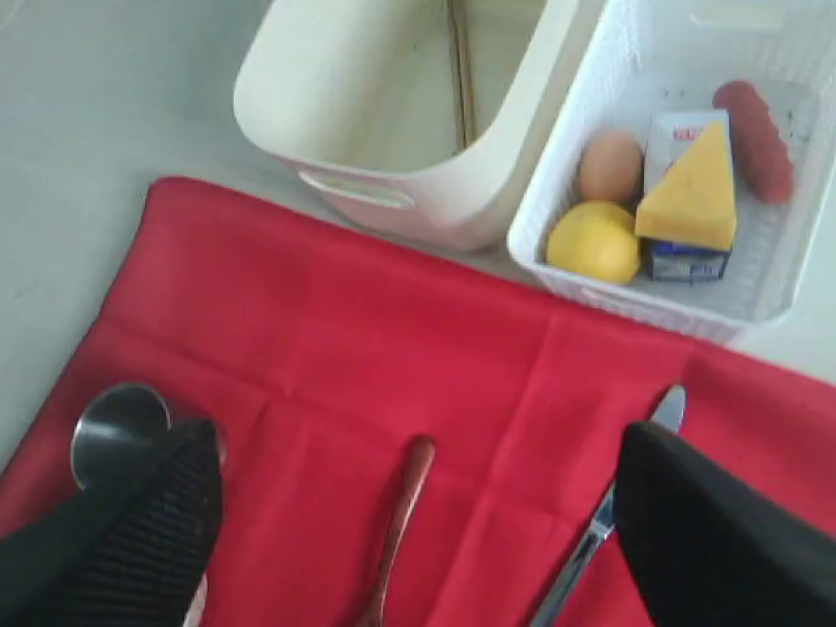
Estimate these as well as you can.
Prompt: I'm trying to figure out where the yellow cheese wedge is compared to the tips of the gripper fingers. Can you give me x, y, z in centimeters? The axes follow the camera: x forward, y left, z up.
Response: (23.1, -14.7, 7.6)

